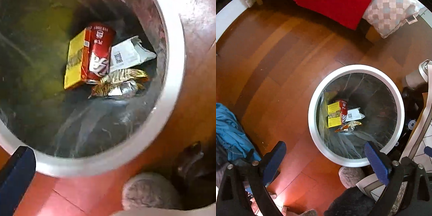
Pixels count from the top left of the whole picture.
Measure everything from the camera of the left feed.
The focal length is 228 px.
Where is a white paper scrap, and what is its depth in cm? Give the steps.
Position in the image: (130, 52)
Endpoints: (123, 41), (133, 66)
Size in pixels = sqrt((133 - 123)**2 + (66 - 41)**2) = 27 px
Physical size ~ 4.5 cm
Distance from the camera = focal length * physical size / size in pixels = 228 * 4.5 / 27 = 38.0 cm
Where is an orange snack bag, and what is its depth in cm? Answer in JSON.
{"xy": [121, 82], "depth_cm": 38.4}
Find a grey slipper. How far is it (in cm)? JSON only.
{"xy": [149, 192], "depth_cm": 40.8}
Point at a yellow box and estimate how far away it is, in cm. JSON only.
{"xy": [76, 63], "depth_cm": 36.9}
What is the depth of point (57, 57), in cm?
37.5
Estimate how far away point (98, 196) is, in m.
0.50
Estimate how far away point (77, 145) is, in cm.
24.5
